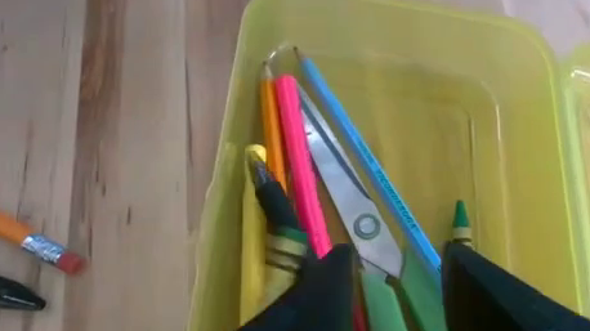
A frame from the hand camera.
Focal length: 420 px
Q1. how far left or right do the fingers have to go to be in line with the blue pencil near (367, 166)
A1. left 0.5 cm

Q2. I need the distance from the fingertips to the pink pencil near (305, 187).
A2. 7.1 cm

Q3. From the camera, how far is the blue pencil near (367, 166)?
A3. 18.4 cm

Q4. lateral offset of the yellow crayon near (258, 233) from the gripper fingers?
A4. left 4.8 cm

